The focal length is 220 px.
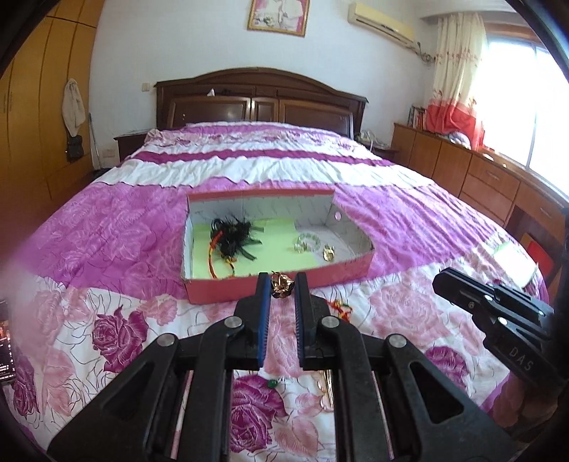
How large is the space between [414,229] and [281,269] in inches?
14.63

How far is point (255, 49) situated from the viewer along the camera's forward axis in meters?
1.492

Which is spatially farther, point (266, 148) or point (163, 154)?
point (266, 148)

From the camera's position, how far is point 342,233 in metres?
0.407

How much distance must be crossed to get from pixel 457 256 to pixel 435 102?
2108 millimetres

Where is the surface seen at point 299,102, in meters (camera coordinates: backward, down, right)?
(-1.771, -1.135, 0.179)

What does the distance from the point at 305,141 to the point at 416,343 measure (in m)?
1.314

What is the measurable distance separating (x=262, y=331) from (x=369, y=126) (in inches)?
98.23

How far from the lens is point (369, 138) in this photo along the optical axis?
198.1 cm

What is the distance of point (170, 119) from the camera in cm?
158.7

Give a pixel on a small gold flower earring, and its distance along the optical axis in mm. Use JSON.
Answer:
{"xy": [282, 287], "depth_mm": 121}

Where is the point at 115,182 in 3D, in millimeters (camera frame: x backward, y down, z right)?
(-533, -138, -520)

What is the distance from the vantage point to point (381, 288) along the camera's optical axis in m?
0.304

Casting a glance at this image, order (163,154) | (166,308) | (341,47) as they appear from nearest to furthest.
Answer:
(166,308) → (163,154) → (341,47)

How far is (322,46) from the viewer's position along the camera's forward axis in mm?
1543

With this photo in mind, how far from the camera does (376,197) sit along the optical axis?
24.87 inches

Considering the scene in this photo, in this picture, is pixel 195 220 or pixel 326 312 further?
pixel 195 220

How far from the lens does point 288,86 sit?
1717 millimetres
